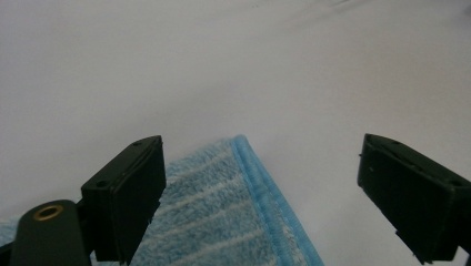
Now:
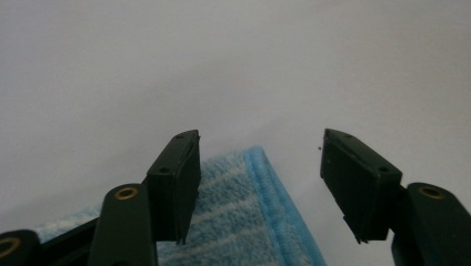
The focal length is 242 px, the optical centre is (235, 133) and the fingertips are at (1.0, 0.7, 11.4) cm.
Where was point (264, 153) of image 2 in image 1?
[248, 142]
